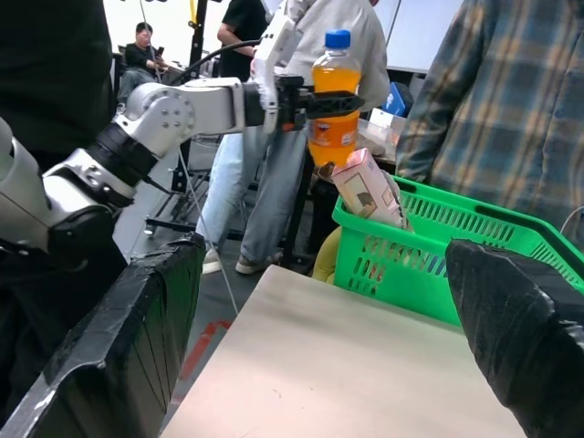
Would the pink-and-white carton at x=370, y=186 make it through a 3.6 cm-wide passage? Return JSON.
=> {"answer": false}
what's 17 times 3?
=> 51
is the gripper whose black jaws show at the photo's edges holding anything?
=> no, there's nothing between its jaws.
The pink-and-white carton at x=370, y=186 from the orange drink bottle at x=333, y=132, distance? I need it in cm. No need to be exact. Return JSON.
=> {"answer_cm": 10}
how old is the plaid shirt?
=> can't tell from the photo
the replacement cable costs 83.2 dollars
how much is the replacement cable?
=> 83.2 dollars
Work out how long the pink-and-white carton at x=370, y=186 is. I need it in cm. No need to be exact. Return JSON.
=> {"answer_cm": 12}
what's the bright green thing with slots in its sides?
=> it's a plastic basket.
